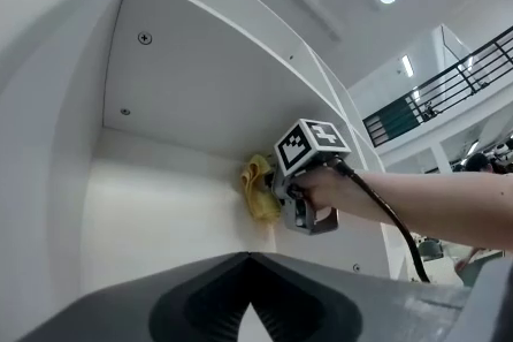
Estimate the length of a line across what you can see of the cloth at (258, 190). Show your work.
Real size ≈ 16.0 cm
Edges: (251, 156), (267, 226)
Size in the image = √((267 - 251)² + (226 - 156)²) = 72 px
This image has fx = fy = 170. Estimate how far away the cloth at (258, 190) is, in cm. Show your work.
Depth = focal length · real size / size in the image = 170 · 16.0 / 72 = 37.8 cm
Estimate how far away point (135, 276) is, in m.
0.20
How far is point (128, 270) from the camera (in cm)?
20.1
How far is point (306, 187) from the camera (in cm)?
25.4
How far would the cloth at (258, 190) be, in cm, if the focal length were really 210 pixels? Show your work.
Depth = focal length · real size / size in the image = 210 · 16.0 / 72 = 46.7 cm
